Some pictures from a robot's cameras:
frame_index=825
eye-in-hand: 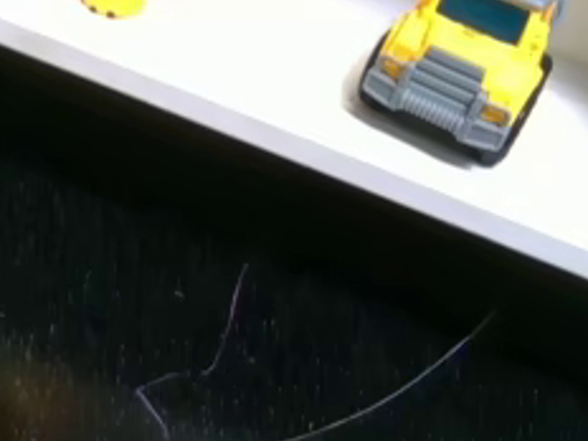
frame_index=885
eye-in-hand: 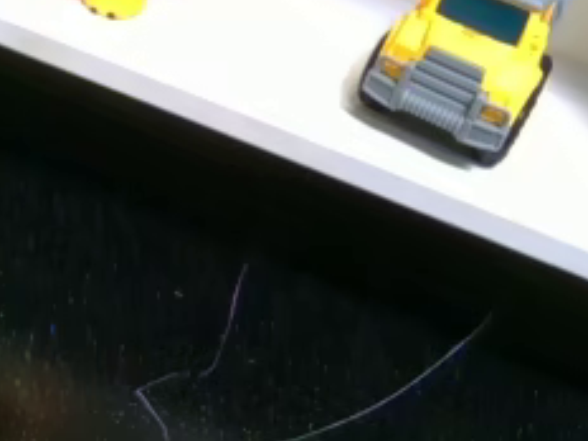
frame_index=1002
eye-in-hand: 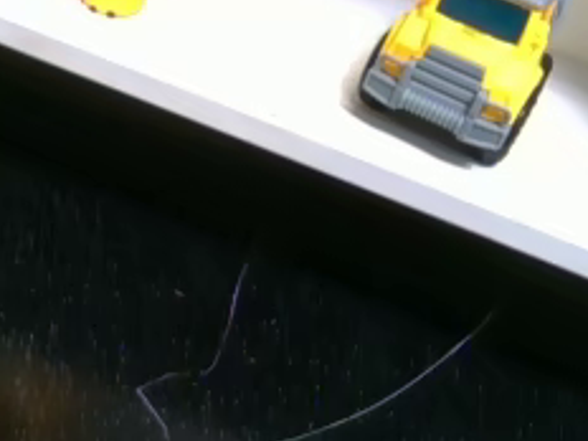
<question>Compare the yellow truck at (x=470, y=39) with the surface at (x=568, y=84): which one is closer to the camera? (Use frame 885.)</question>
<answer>yellow truck at (x=470, y=39)</answer>
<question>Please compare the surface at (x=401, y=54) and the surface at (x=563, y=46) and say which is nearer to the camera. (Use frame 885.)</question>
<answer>surface at (x=401, y=54)</answer>
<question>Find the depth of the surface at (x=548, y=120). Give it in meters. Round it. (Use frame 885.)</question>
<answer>0.39</answer>
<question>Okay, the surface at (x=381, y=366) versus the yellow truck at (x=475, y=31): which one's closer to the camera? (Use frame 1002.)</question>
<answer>yellow truck at (x=475, y=31)</answer>
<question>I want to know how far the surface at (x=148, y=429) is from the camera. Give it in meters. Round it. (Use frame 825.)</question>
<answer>0.29</answer>
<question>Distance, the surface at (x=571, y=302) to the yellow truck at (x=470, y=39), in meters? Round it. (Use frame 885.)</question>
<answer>0.19</answer>
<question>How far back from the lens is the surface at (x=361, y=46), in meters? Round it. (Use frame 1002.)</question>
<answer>0.39</answer>
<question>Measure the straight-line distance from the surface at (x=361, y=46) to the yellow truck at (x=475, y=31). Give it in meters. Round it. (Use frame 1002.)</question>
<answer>0.09</answer>
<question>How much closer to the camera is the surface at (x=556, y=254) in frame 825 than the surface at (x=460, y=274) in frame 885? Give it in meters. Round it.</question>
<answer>0.12</answer>
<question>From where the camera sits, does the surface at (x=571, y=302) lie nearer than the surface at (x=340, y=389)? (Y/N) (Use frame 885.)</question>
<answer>N</answer>
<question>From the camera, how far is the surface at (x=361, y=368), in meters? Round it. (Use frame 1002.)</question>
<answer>0.35</answer>
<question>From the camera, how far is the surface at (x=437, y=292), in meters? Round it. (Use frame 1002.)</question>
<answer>0.41</answer>
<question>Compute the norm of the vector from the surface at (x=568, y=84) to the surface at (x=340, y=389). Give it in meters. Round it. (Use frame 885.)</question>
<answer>0.20</answer>
